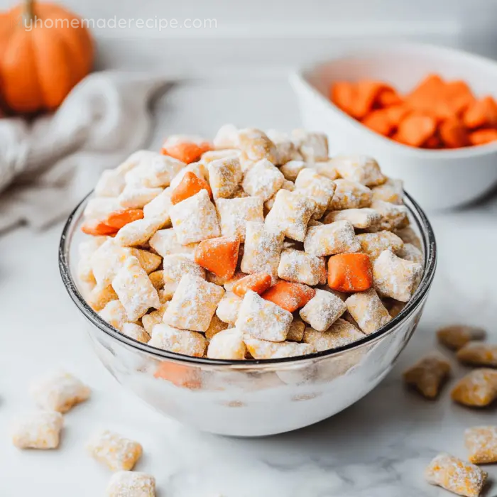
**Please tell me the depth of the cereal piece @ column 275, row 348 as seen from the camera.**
43.2 centimeters, roughly.

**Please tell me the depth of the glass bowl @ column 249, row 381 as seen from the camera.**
43.2 centimeters, roughly.

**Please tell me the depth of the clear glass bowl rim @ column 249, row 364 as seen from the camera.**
42.1 centimeters, roughly.

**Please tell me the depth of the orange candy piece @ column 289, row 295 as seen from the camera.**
44.5 centimeters, roughly.

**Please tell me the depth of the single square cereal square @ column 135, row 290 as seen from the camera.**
44.9 centimeters, roughly.

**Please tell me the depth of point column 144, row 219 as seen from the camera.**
47.5 centimeters, roughly.

